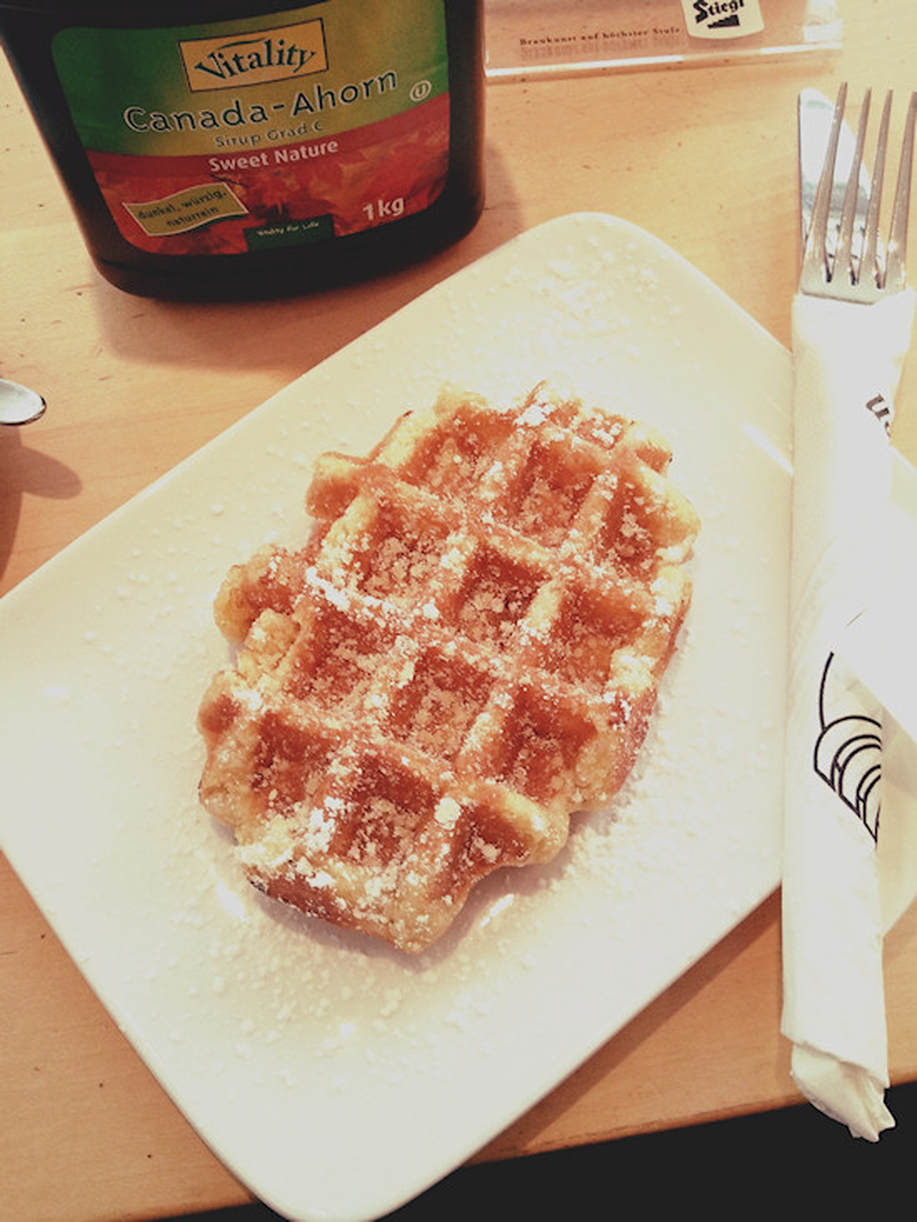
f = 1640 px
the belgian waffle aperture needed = 9.1 cm
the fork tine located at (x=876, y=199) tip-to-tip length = 4.6 cm
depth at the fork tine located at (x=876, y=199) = 39.7 cm
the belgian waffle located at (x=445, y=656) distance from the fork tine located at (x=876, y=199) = 16.0 cm
